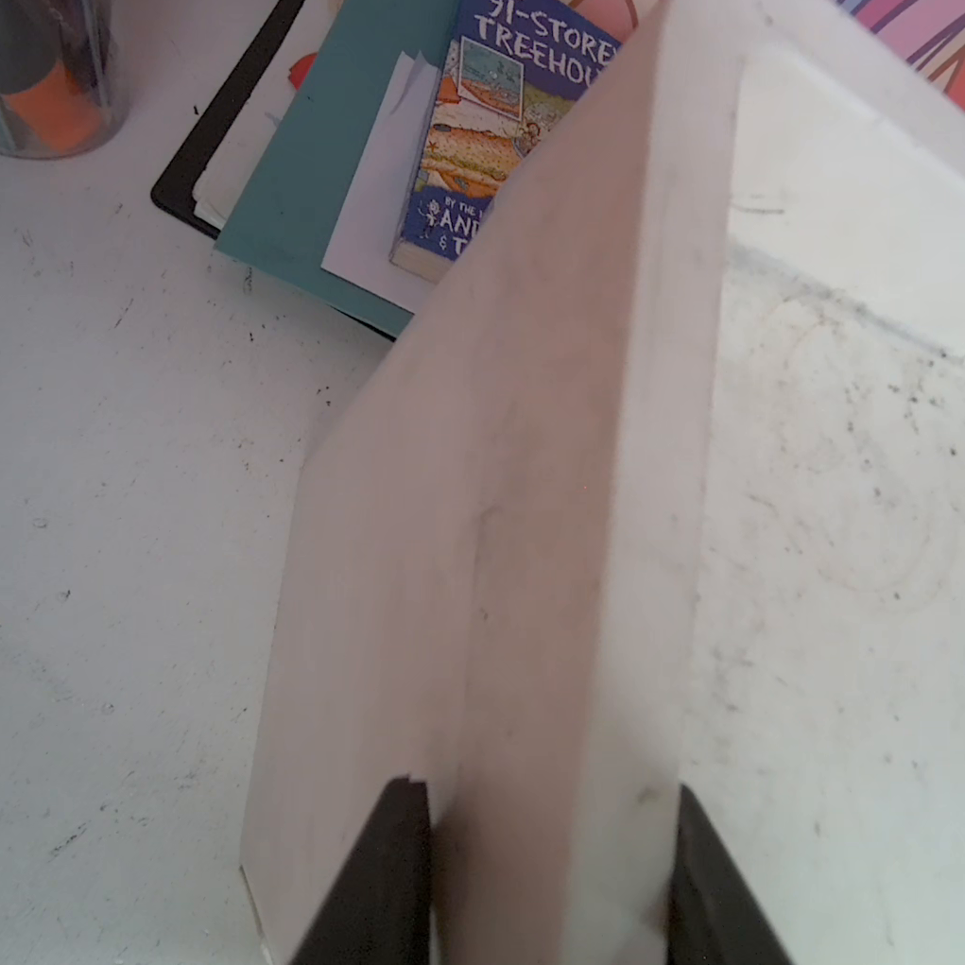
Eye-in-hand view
How much farther forward along the gripper's pointing direction is the blue book near x=522, y=60 than the fingertips, in m? 0.369 m
Is the robot's tool lined up with the blue book near x=522, y=60, allowing 0.05 m of error? nope
